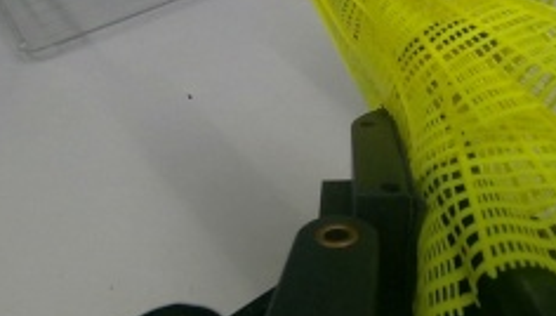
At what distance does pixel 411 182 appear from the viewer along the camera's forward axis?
8.0 centimetres

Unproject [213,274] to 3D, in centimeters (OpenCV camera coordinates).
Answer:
(-2.0, 3.8, 17.7)

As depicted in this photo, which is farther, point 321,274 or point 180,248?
point 180,248

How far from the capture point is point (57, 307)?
175 mm

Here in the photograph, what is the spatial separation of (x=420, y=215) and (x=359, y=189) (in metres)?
0.011

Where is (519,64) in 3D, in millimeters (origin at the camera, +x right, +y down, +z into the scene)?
(42, -16, 83)

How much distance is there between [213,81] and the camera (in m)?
0.234

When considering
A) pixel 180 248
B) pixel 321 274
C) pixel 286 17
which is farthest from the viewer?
pixel 286 17

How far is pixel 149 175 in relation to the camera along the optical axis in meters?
0.204

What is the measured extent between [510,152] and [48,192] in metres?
0.176

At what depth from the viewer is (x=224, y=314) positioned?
0.556 ft

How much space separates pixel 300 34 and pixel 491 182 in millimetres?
192

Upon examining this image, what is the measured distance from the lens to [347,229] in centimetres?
7.2

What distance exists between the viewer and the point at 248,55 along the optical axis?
0.798 ft

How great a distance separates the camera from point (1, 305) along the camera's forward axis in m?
0.177

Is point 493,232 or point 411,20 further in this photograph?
point 411,20

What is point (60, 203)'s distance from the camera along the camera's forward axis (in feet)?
0.655

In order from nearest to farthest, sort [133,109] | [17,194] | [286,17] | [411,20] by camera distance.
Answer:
[411,20], [17,194], [133,109], [286,17]

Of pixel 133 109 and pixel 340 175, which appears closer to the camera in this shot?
pixel 340 175

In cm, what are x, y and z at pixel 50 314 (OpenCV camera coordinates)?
(-6.9, 4.8, 17.4)

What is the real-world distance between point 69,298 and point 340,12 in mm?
128

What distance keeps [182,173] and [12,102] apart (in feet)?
0.284
